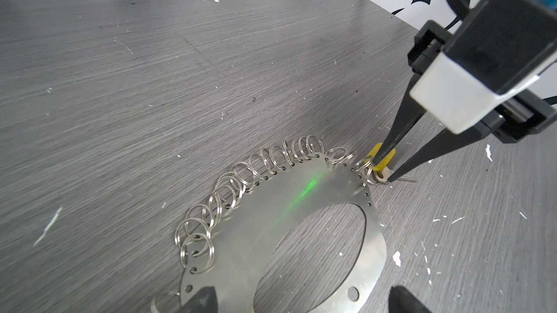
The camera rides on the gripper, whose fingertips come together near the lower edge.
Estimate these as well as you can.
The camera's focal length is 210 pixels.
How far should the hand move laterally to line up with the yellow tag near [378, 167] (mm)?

Around 82 millimetres to the right.

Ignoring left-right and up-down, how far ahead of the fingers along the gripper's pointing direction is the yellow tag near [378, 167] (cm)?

Around 13.7 centimetres forward.

